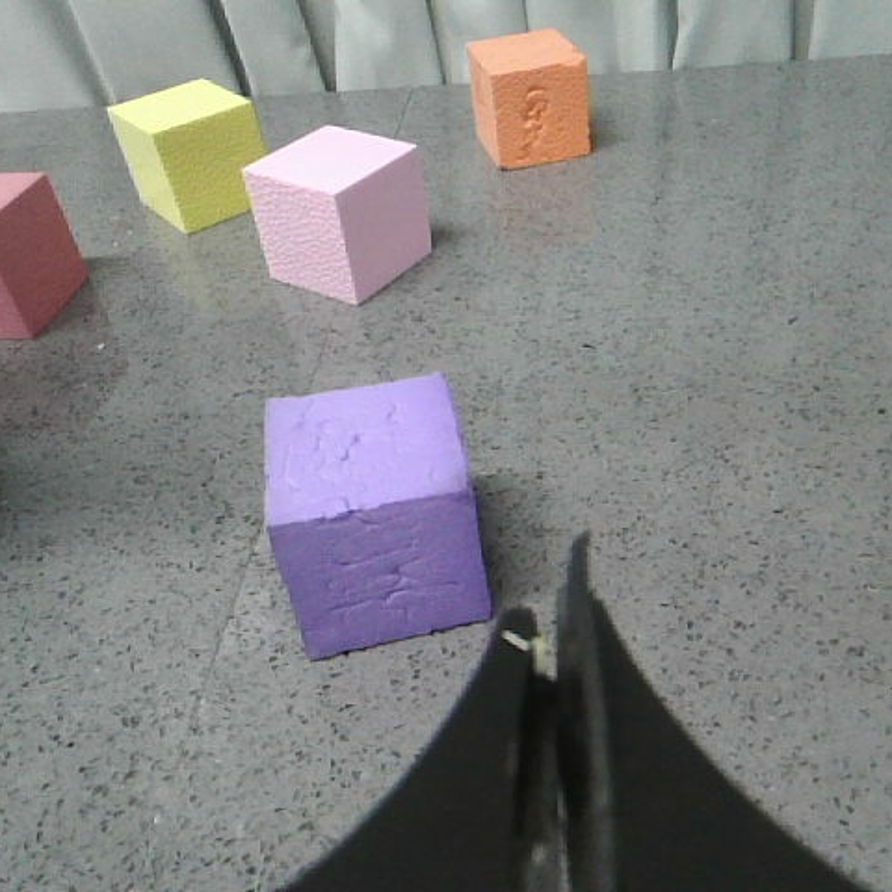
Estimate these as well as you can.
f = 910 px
The depth of the purple cube at <370, 502> is 26 cm.
The width across the purple cube at <370, 502> works out to 6 cm.
The true length of the purple cube at <370, 502>, not its pixel size, is 8 cm.
